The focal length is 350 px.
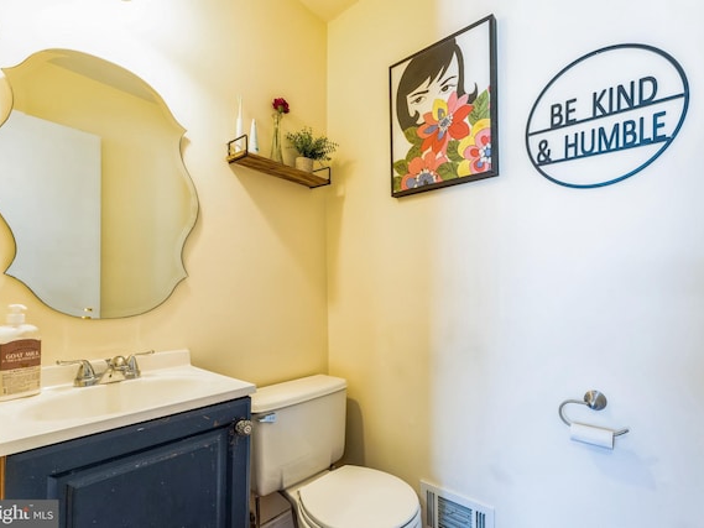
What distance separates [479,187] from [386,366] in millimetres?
850

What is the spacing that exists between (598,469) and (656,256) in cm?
64

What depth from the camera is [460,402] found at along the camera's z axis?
131cm

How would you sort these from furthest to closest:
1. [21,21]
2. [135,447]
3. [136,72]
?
[136,72], [21,21], [135,447]

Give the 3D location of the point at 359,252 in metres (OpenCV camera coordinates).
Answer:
(0.04, -0.05, 1.68)

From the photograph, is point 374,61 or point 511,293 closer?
point 511,293

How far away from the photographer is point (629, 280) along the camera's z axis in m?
0.96

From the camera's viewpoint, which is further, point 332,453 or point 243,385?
point 332,453

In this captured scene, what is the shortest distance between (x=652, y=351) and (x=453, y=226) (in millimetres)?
713

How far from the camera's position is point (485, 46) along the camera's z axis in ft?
4.10

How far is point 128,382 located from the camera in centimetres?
113

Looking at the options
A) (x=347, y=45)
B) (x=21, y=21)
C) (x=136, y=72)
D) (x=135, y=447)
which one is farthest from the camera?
(x=347, y=45)

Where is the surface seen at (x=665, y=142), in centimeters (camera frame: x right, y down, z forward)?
(84, -33, 91)

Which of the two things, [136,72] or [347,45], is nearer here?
[136,72]

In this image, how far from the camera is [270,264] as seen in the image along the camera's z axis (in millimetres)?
1593

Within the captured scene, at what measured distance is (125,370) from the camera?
1141 mm

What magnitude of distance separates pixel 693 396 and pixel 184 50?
1960 mm

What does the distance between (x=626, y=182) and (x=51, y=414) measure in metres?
1.68

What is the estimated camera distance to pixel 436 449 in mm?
1385

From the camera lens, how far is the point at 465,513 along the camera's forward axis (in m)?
1.28

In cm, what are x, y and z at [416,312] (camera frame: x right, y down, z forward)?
(27, 20, 146)

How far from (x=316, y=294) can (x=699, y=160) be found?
1.48 m

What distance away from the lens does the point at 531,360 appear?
1138mm
